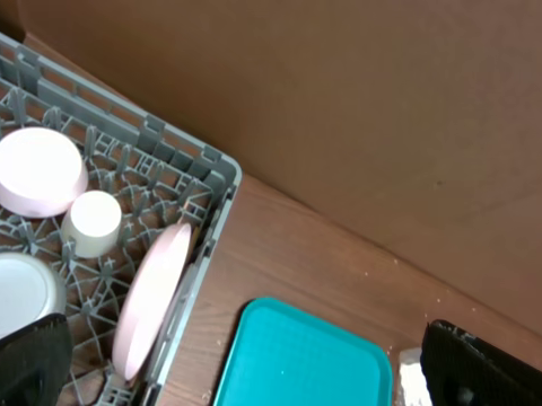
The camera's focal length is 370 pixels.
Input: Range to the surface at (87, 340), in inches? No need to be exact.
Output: 18 in
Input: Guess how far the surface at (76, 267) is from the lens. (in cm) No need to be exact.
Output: 48 cm
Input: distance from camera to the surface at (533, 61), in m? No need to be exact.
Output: 0.37 m
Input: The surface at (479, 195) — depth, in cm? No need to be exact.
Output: 56 cm
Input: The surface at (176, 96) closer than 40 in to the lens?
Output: yes
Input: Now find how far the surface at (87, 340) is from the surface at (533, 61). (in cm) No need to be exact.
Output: 59 cm
